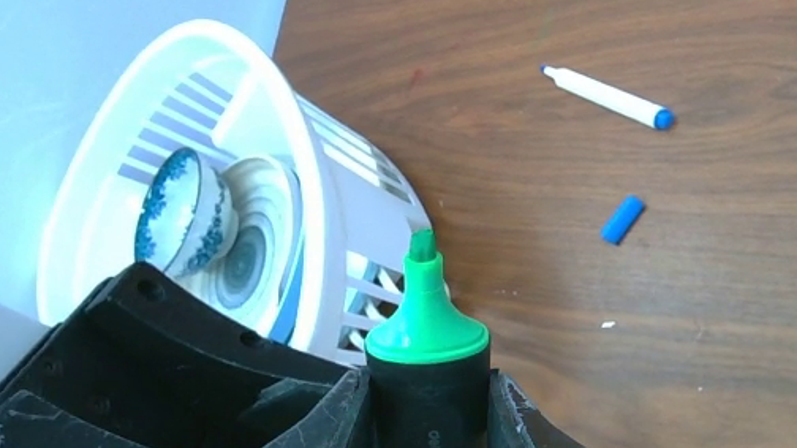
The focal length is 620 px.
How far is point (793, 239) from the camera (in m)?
0.329
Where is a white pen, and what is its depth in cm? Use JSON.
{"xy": [630, 105], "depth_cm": 39.4}
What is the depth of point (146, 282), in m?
0.176
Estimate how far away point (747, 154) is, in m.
0.350
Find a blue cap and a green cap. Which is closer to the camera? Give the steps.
Blue cap: at (664, 119), depth ≈ 37.6 cm
Green cap: at (426, 333), depth ≈ 13.1 cm
Comparison: 13.1 < 37.6
Closer to the camera: green cap
